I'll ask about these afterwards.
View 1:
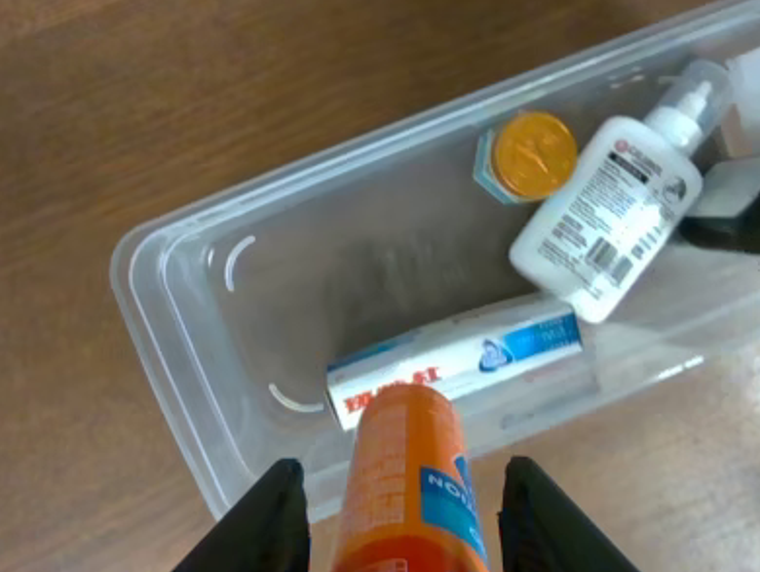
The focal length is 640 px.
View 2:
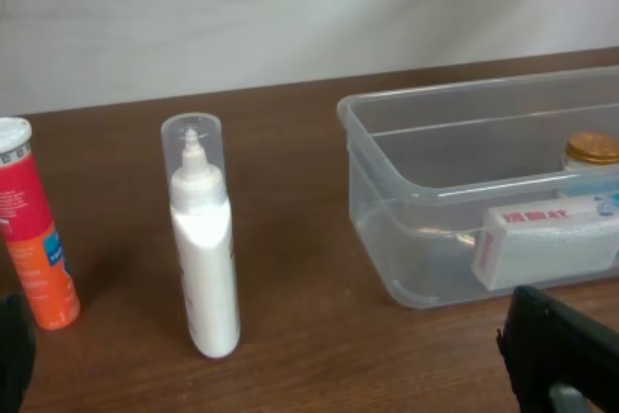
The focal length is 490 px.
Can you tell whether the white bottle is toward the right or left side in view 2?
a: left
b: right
a
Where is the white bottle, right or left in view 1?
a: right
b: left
a
